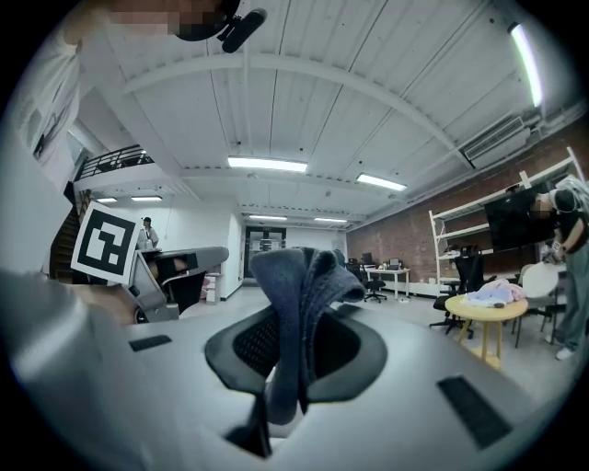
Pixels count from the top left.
1. How far into the scene is the spot at (338, 169), counting from the camera? (Unit: metres) Digits only.
2.69
2. Let me know the depth of the spot at (249, 189). (Unit: metres) Digits only.
3.54
3. Camera-wise, the spot at (334, 186) or the spot at (413, 142), which is closer?
spot at (413, 142)
4. What's the distance to the spot at (203, 311) from the camera position? (Unit: metres) Digits only.
2.30
5. Please determine whether the spot at (399, 199) is closer to the camera than the spot at (386, 152). True or false?
False
